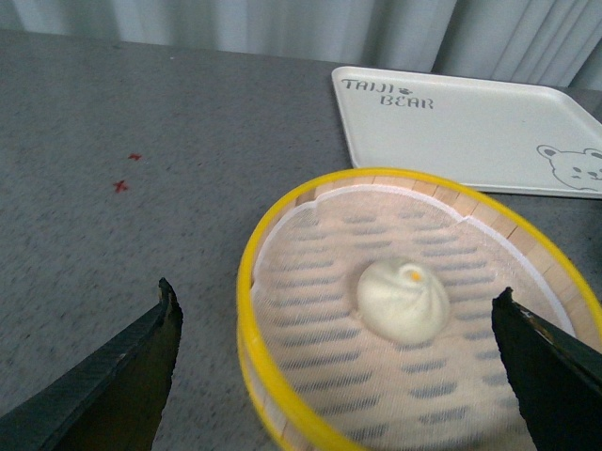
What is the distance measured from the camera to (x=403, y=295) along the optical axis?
219 millimetres

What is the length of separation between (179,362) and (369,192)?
18.7 cm

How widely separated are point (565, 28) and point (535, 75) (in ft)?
0.25

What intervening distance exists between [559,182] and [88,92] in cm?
57.4

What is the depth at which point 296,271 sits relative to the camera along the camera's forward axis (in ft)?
0.86

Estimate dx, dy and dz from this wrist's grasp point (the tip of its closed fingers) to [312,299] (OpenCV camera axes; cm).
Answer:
(-0.1, 2.3, 14.6)

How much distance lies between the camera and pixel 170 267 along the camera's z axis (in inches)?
11.35

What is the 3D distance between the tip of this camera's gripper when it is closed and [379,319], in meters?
0.13

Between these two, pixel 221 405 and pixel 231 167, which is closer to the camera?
pixel 221 405

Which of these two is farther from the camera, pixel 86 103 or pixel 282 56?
pixel 282 56

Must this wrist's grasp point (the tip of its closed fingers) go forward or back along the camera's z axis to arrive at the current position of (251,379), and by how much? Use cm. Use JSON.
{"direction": "forward", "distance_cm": 10.1}

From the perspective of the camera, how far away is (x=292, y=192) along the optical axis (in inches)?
10.41

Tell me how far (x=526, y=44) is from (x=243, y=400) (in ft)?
2.18

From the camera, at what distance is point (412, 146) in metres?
0.45

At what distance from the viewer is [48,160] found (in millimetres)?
360

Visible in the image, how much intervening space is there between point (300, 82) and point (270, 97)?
7.0 cm

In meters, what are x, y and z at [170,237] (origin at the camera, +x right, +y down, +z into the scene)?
(-0.107, 0.005, 0.309)

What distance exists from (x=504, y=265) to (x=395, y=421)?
156mm

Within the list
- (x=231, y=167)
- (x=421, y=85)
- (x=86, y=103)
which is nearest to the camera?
(x=231, y=167)

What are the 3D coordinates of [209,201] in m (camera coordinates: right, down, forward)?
(-0.084, -0.027, 0.344)

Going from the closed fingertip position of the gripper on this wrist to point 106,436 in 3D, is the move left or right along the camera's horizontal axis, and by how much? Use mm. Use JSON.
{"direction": "left", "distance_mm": 44}

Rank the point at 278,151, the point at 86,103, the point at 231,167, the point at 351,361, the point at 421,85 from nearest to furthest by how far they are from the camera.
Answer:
the point at 351,361 → the point at 231,167 → the point at 278,151 → the point at 86,103 → the point at 421,85

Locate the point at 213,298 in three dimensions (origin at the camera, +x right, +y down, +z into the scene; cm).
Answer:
(-6.4, 4.9, 27.4)

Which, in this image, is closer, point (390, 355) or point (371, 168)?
point (390, 355)

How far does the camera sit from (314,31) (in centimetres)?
58.1

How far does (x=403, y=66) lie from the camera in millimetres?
614

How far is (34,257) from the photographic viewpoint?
280 mm
